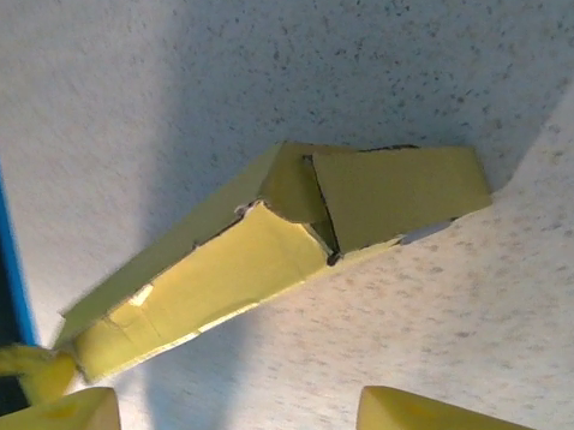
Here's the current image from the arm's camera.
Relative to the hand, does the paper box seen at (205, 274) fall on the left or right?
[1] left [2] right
1
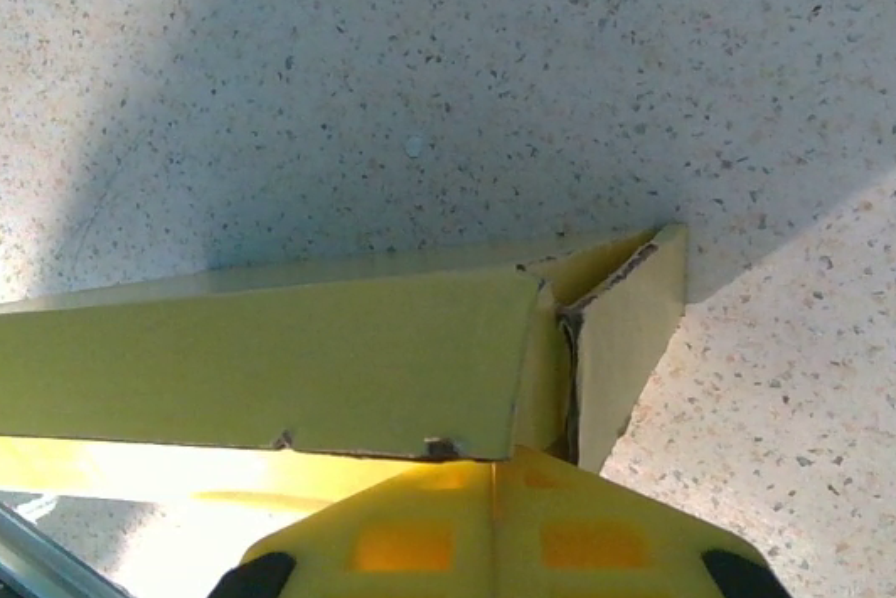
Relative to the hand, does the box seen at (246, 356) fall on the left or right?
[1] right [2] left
2
